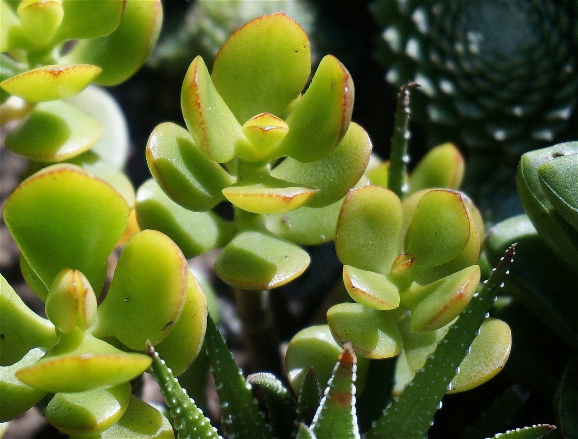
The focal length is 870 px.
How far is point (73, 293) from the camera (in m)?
0.251
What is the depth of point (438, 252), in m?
0.290
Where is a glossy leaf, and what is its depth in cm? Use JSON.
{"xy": [83, 366], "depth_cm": 23.6}
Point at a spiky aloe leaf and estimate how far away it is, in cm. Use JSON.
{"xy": [308, 398], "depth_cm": 28.3}
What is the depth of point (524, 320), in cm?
34.9
